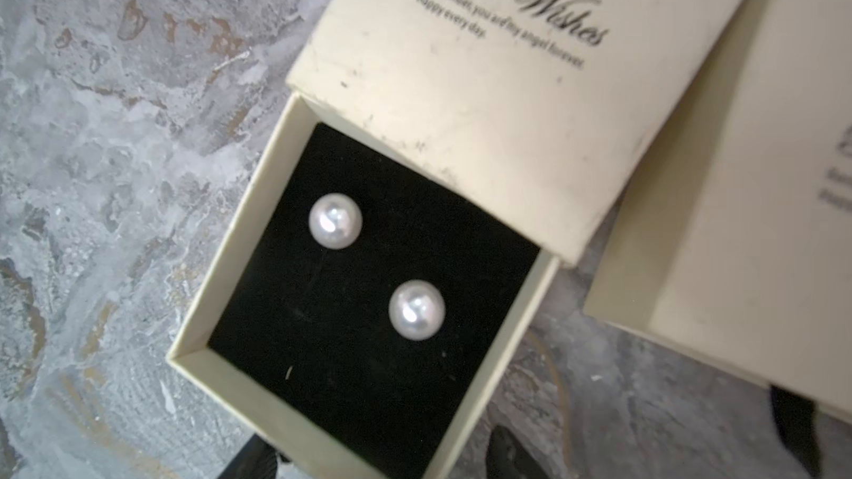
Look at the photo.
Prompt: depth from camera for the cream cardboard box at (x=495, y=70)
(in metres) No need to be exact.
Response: Its depth is about 0.08 m.

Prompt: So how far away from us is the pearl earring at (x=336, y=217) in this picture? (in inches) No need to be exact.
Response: Looks like 4 in.

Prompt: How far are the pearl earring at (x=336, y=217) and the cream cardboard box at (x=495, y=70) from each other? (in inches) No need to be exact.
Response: approx 2 in

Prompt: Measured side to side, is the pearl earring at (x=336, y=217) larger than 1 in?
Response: No

